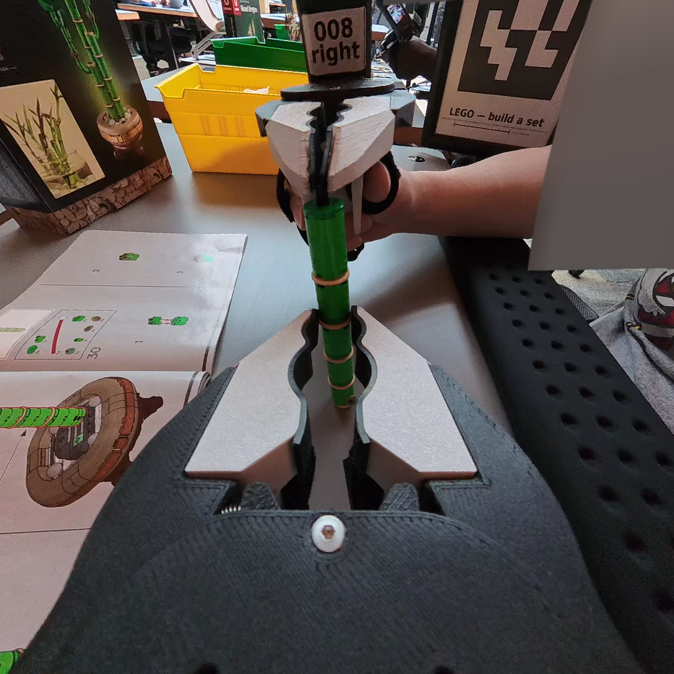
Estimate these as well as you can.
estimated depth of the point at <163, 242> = 31.2 cm.
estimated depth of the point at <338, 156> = 10.5 cm.
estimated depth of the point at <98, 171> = 31.9 cm.
